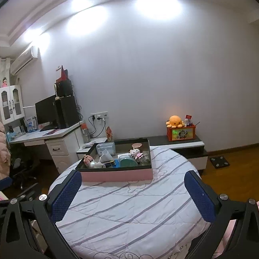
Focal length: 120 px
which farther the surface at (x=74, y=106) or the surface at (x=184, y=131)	surface at (x=74, y=106)
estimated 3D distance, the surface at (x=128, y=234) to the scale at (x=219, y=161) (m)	1.7
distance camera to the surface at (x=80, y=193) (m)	0.3
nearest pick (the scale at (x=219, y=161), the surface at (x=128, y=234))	surface at (x=128, y=234)
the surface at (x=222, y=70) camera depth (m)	1.2
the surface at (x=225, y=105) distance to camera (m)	1.3
